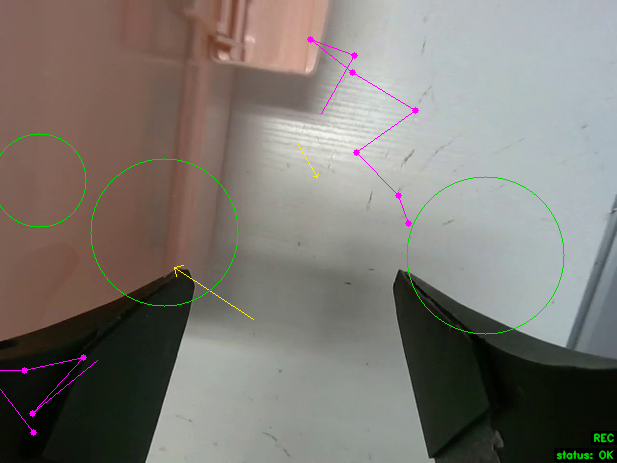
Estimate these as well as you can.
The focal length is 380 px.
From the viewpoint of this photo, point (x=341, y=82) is 275mm away.
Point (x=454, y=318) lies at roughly 96mm from the camera.
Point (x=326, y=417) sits 336mm from the camera.
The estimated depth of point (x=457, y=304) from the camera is 109mm.
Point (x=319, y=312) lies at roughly 314mm from the camera.
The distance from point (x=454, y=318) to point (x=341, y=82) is 224mm.
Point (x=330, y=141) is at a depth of 284mm.
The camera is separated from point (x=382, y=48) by 270mm.
